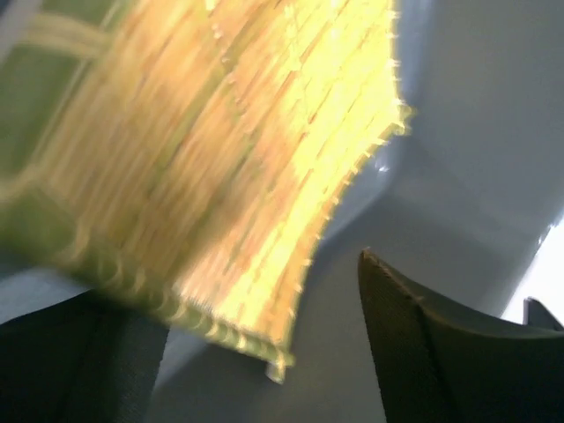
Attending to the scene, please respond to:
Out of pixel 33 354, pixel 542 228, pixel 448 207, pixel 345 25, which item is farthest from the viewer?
pixel 448 207

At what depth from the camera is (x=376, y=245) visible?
29.7 cm

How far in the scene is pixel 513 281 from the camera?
0.276 meters

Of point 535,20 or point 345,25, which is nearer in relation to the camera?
point 345,25

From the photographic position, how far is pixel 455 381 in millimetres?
66

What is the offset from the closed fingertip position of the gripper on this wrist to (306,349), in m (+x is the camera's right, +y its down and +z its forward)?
(0.022, 0.074, 0.083)

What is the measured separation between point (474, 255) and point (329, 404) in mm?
175

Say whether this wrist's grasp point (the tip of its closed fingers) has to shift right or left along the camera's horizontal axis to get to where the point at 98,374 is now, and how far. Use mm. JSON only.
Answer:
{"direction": "left", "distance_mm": 38}

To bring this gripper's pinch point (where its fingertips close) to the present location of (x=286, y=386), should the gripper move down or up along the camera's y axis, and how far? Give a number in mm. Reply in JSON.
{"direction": "down", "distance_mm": 91}

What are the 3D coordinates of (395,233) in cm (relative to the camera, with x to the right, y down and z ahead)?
(10.0, 1.6, 30.7)

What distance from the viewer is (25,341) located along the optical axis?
2.32 inches

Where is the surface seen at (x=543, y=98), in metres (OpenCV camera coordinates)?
(0.173, -0.077, 0.226)

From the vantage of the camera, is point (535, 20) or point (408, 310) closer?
point (408, 310)

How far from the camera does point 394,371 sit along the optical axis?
3.95 inches

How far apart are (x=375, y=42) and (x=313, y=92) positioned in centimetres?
5.5

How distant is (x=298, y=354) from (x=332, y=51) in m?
0.185

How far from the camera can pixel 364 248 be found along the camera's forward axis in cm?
29.4

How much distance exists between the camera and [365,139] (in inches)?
9.43

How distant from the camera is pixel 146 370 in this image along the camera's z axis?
0.110m

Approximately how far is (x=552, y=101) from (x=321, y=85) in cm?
16.3

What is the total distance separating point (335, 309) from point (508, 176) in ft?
0.553

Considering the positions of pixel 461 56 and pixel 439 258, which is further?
pixel 439 258

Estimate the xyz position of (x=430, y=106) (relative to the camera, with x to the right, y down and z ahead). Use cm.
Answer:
(11.7, -8.6, 27.2)

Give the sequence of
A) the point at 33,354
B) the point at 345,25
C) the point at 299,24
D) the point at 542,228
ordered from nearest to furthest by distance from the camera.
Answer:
the point at 33,354 → the point at 299,24 → the point at 345,25 → the point at 542,228

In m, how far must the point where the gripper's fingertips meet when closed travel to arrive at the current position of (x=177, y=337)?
0.104

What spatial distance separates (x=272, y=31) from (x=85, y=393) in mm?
135

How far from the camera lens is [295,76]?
0.161 meters
